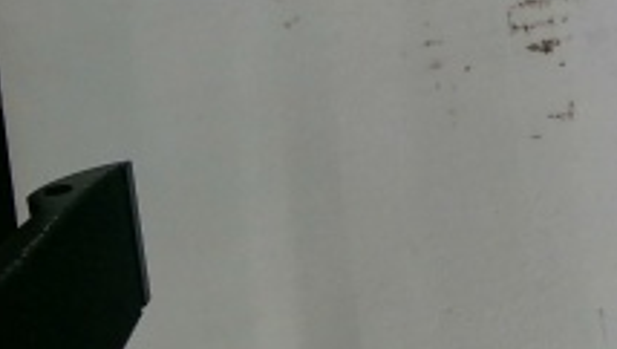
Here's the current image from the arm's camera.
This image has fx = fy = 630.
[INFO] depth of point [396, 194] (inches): 10.8
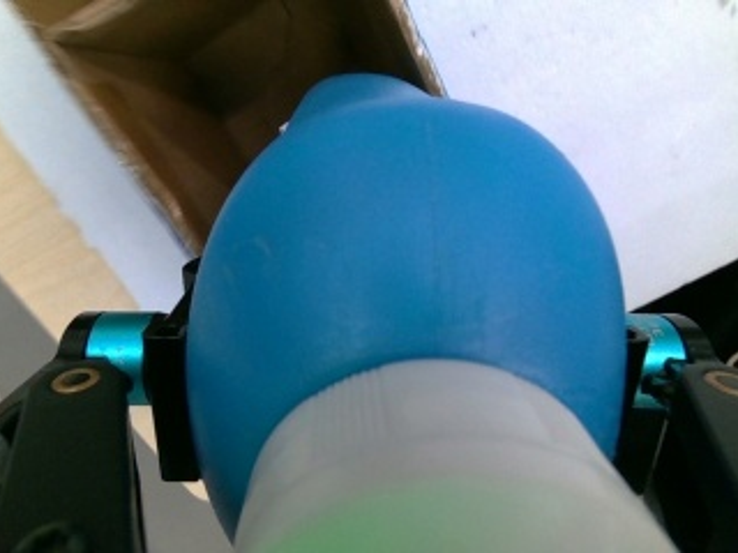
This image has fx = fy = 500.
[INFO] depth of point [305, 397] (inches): 2.8
